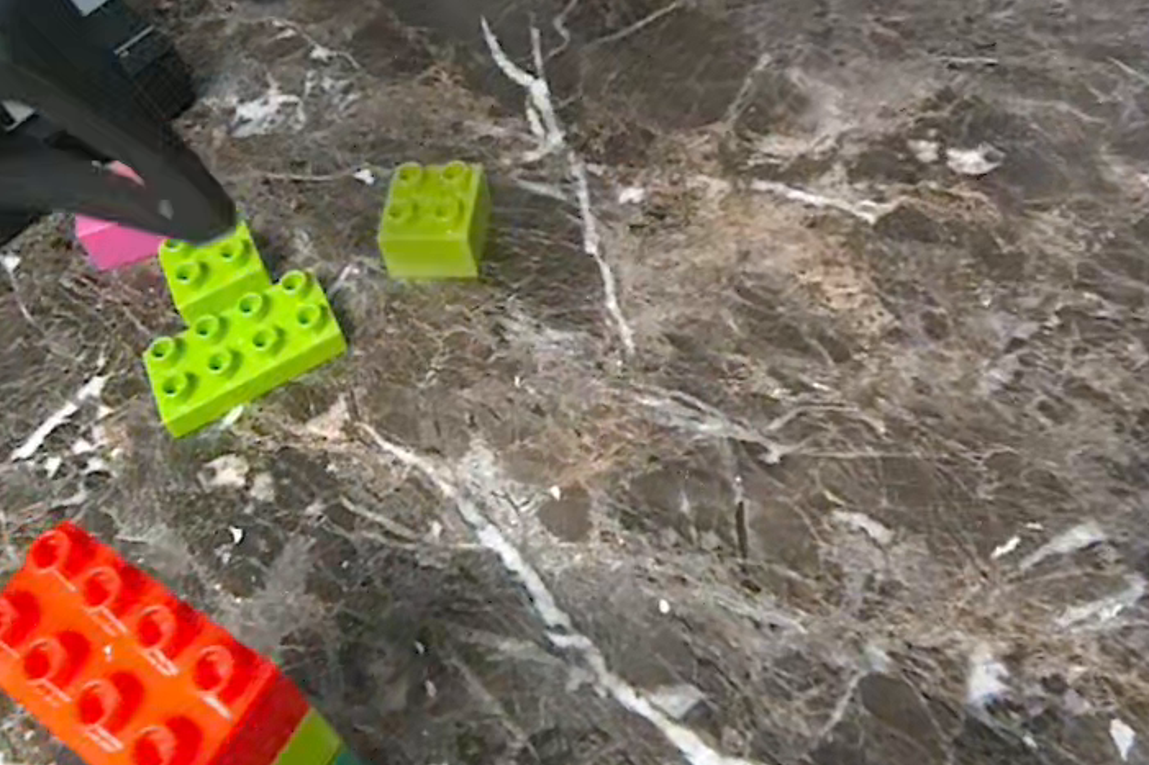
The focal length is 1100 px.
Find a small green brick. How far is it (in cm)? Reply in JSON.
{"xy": [241, 353], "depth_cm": 36.4}
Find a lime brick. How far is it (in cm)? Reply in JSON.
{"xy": [307, 755], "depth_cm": 22.4}
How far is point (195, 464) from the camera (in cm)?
35.5
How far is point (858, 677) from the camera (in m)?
0.278
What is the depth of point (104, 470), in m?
0.362
